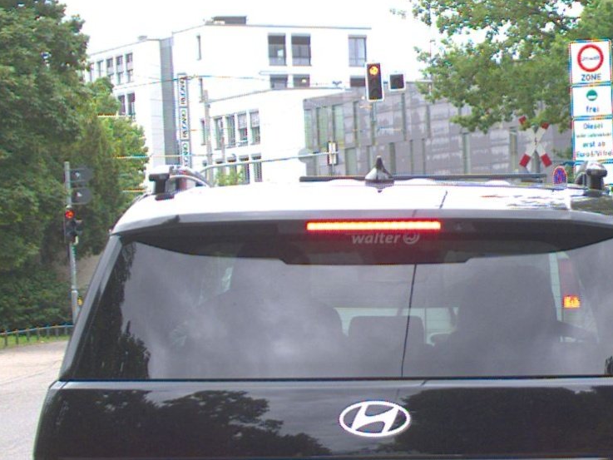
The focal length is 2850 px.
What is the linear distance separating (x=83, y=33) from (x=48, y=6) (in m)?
1.22

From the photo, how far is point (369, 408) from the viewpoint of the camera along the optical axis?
674cm

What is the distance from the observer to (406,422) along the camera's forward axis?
659cm

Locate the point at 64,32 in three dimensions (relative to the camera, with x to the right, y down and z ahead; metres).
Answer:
(-5.08, -4.10, 60.45)

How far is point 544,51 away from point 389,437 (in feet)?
185

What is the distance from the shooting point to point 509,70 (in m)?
64.9

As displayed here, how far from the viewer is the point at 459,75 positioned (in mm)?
64762

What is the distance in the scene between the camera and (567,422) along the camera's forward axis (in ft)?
21.7

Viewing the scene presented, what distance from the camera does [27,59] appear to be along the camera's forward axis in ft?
197

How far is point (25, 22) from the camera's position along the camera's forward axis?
197ft

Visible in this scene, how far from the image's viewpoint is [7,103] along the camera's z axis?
59.6 meters

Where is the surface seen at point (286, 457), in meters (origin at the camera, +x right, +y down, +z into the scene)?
(-0.05, 0.53, 6.68)

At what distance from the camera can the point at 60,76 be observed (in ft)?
197

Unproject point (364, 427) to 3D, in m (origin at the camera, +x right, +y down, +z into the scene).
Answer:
(0.13, 0.45, 6.52)
